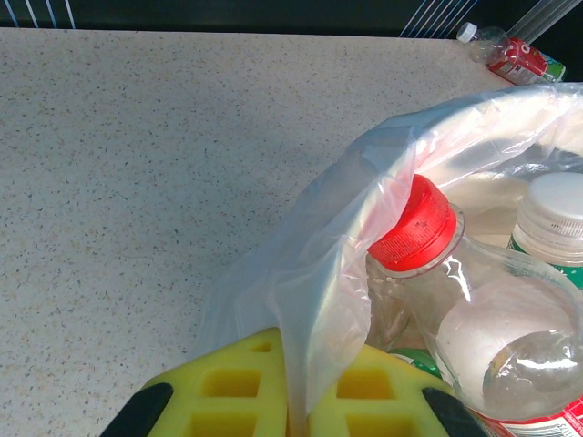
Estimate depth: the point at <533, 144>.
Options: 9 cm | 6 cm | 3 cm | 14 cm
14 cm
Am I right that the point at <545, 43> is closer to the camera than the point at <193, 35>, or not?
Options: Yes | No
No
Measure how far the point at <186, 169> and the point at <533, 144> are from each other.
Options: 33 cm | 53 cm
33 cm
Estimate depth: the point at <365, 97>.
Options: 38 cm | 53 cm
53 cm
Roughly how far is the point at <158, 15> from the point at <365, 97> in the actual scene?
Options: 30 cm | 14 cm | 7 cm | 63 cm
30 cm
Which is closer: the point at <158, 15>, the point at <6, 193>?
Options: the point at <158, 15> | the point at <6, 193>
the point at <6, 193>
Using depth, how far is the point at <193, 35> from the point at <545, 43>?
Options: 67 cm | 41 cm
67 cm
